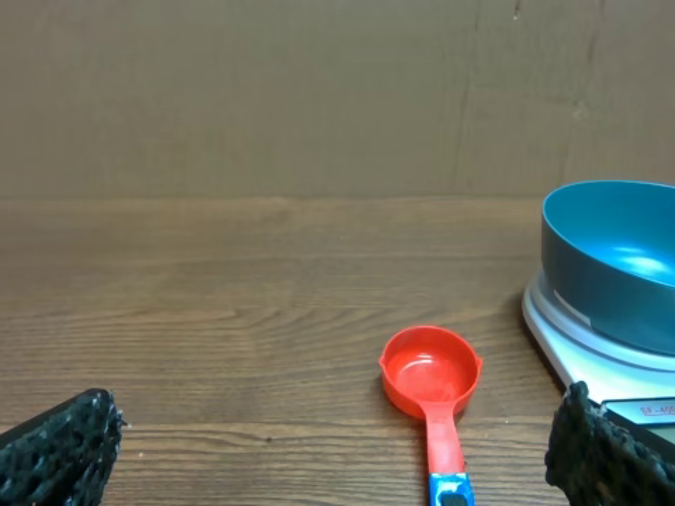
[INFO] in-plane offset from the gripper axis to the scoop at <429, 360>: Right by 63 millimetres, then down by 141 millimetres.
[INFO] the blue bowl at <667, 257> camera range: 379 millimetres.
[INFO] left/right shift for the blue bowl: Right by 272 millimetres.
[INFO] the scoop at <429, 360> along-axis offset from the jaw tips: 191 millimetres.
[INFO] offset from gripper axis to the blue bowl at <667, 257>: Right by 272 millimetres, then down by 98 millimetres.
